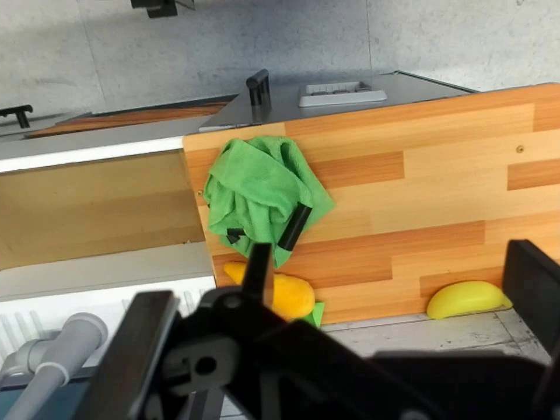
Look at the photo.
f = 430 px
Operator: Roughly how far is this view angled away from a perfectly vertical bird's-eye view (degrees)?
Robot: 22
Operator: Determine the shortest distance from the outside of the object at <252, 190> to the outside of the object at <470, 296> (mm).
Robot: 159
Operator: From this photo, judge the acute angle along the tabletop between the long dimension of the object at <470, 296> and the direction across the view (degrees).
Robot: 12
